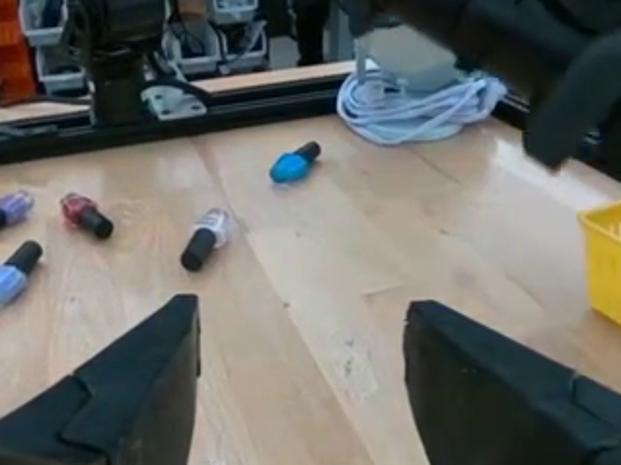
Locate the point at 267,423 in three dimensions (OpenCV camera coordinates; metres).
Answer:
(-0.021, 0.091, 0.302)

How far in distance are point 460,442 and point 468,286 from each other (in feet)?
1.057

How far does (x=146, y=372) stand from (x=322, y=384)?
260mm

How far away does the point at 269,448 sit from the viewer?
0.289m

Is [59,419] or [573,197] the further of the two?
[573,197]

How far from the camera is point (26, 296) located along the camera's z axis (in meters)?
0.392

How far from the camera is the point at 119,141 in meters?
0.611

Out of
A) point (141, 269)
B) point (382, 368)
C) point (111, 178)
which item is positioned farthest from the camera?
point (111, 178)

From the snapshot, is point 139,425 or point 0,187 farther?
point 0,187

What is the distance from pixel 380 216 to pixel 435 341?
0.388 m

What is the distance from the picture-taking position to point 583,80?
0.253 m

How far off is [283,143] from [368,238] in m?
0.195

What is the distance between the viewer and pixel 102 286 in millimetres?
400

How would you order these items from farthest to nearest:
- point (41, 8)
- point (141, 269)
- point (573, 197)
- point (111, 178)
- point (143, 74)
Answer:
point (41, 8) > point (143, 74) > point (111, 178) > point (573, 197) > point (141, 269)

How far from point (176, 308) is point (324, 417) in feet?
0.731

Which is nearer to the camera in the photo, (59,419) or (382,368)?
(59,419)

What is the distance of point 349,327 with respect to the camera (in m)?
0.366

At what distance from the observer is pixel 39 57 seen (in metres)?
2.200

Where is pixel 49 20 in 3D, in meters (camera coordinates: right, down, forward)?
(-0.931, -0.757, 2.133)

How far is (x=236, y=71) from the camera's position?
234.6 cm

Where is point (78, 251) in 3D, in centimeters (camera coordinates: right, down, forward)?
(-16.8, 1.4, 44.0)

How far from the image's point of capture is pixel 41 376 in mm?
327

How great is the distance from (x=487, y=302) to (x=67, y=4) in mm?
431
